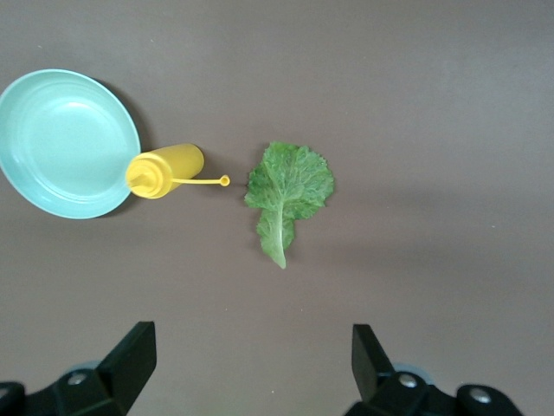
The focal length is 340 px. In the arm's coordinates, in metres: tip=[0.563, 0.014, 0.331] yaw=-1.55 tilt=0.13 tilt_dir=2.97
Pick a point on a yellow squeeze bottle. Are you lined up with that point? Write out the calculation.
Yellow squeeze bottle: pixel (157, 171)
Going straight down, the gripper lands at: (274, 197)
Error right in the image ≈ -0.111 m
Error up in the image ≈ 0.056 m
Image right, in the arm's axes = (cos(yaw), sin(yaw)) = (cos(-1.55), sin(-1.55)) = (0.021, -1.000)
Image up, in the arm's axes = (-sin(yaw), cos(yaw)) = (1.000, 0.021)
Move = error right * image right + error up * image up = -0.111 * (0.021, -1.000) + 0.056 * (1.000, 0.021) = (0.054, 0.112) m
Goal = tip + move = (0.563, 0.014) + (0.054, 0.112) = (0.617, 0.126) m
Distance to move = sqrt(0.054^2 + 0.112^2) = 0.124 m
Lined up (within 0.02 m)? 0.124 >= 0.02, so no
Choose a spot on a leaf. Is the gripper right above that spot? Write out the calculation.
Leaf: pixel (291, 184)
Going straight down, the gripper lands at: (274, 197)
Error right in the image ≈ 0.023 m
Error up in the image ≈ 0.020 m
Image right, in the arm's axes = (cos(yaw), sin(yaw)) = (cos(-1.55), sin(-1.55)) = (0.021, -1.000)
Image up, in the arm's axes = (-sin(yaw), cos(yaw)) = (1.000, 0.021)
Move = error right * image right + error up * image up = 0.023 * (0.021, -1.000) + 0.020 * (1.000, 0.021) = (0.020, -0.023) m
Goal = tip + move = (0.563, 0.014) + (0.020, -0.023) = (0.583, -0.009) m
Distance to move = sqrt(0.020^2 + (-0.023)^2) = 0.030 m
Lined up (within 0.02 m)? 0.030 >= 0.02, so no
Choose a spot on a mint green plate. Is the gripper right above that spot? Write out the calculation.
Mint green plate: pixel (70, 143)
Going straight down, the gripper lands at: (274, 197)
Error right in the image ≈ -0.285 m
Error up in the image ≈ 0.080 m
Image right, in the arm's axes = (cos(yaw), sin(yaw)) = (cos(-1.55), sin(-1.55)) = (0.021, -1.000)
Image up, in the arm's axes = (-sin(yaw), cos(yaw)) = (1.000, 0.021)
Move = error right * image right + error up * image up = -0.285 * (0.021, -1.000) + 0.080 * (1.000, 0.021) = (0.074, 0.287) m
Goal = tip + move = (0.563, 0.014) + (0.074, 0.287) = (0.637, 0.301) m
Distance to move = sqrt(0.074^2 + 0.287^2) = 0.296 m
Lined up (within 0.02 m)? 0.296 >= 0.02, so no
